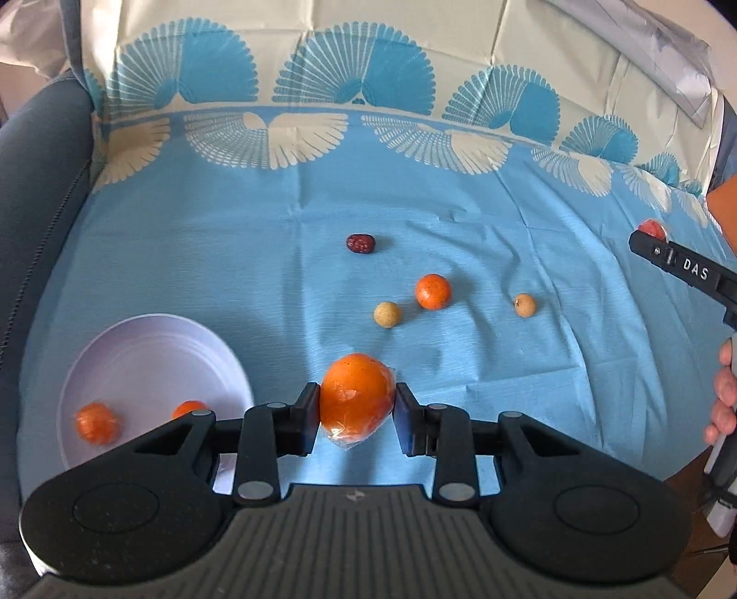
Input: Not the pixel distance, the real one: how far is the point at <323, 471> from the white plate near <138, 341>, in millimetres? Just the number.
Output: 206
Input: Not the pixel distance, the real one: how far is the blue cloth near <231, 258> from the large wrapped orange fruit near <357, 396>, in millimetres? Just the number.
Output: 278
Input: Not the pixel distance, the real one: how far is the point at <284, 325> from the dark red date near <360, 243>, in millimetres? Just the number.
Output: 123
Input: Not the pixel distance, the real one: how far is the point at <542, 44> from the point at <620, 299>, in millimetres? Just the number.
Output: 474
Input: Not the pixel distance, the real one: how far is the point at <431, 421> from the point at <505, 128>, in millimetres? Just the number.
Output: 657
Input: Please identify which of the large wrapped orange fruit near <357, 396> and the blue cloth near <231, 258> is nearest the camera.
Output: large wrapped orange fruit
